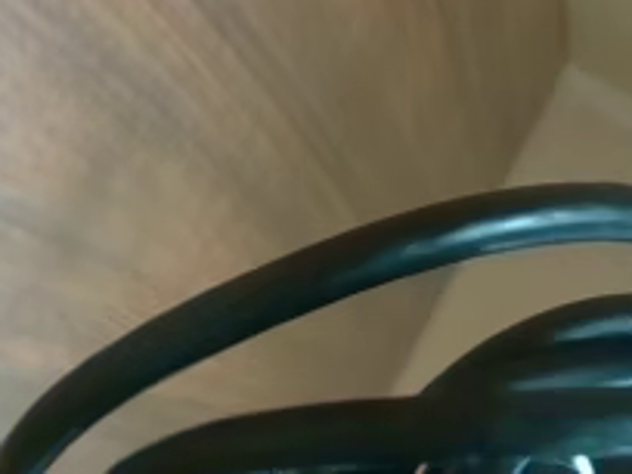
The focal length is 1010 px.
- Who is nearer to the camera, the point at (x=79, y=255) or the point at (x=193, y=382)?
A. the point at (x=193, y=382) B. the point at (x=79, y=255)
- B
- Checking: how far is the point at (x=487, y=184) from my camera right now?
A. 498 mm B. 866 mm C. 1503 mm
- B
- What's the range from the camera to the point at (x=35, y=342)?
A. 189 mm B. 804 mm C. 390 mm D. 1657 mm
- C
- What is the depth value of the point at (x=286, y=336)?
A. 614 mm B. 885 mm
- A
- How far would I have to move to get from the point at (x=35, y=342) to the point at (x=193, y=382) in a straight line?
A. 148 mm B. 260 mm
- A
